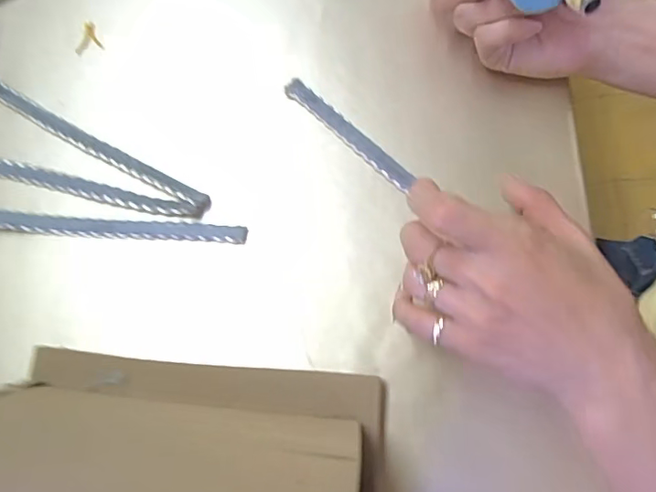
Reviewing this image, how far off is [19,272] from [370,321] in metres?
0.232

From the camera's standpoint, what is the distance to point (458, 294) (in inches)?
10.05

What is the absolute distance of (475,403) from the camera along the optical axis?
0.295m

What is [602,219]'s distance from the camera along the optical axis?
1.066 metres

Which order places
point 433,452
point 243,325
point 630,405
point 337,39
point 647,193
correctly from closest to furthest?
point 630,405, point 433,452, point 243,325, point 337,39, point 647,193

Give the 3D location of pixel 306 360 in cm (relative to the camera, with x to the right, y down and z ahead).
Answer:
(-1.2, 6.8, 31.3)

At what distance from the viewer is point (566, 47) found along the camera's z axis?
31.7cm

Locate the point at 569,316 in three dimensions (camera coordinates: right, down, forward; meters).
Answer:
(0.109, 0.032, 0.238)

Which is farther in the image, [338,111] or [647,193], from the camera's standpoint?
[647,193]

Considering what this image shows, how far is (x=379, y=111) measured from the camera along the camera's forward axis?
0.356 meters

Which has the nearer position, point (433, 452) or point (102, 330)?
point (433, 452)

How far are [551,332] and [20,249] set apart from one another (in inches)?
12.94

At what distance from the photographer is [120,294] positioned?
1.116 ft

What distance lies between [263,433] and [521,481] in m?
0.140

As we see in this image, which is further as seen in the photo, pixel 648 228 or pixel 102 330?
pixel 648 228

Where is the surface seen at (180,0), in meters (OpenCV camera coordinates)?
(-0.119, -0.199, 0.429)

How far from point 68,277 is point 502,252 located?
0.269 m

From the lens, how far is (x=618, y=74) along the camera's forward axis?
1.059 ft

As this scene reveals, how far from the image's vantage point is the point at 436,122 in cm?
34.9

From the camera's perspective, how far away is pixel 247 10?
411mm

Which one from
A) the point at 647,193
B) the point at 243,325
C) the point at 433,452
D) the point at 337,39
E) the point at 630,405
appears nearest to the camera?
the point at 630,405

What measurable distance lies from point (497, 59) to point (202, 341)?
10.10 inches

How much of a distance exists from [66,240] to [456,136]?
0.264 metres
